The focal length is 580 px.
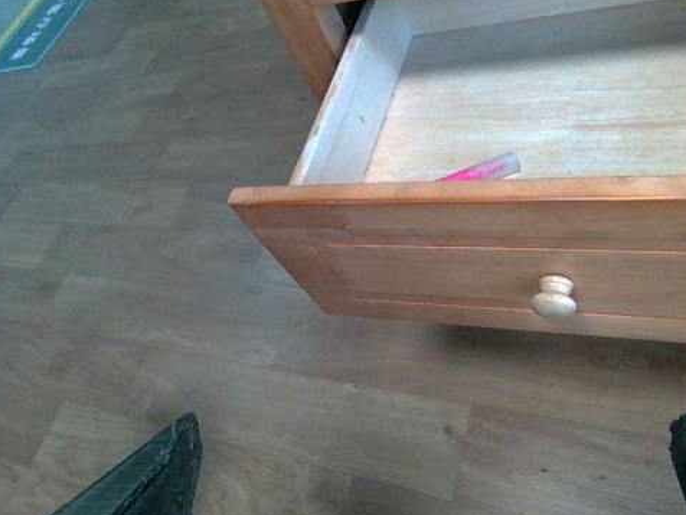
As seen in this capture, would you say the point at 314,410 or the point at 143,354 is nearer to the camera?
the point at 314,410

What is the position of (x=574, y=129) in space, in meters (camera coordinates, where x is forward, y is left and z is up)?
(0.417, -0.169, 0.094)

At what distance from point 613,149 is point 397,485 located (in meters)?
0.424

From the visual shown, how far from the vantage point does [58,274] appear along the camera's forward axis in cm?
109.5

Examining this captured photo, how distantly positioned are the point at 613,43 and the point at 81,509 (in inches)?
19.20

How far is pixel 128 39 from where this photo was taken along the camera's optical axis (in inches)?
60.38

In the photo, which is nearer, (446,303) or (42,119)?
(446,303)

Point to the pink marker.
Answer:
(479, 169)

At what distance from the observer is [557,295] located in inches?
12.17

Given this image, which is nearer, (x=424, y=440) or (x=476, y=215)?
(x=476, y=215)

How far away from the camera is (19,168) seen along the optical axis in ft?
4.548

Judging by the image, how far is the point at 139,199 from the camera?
3.689 feet

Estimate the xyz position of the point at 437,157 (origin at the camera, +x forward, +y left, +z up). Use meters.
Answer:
(0.453, -0.074, 0.077)

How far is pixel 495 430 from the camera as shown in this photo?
0.615m

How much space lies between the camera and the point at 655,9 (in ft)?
1.471

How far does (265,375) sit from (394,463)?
22.9cm

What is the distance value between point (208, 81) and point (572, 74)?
96.6cm

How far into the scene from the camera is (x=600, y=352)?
0.616 meters
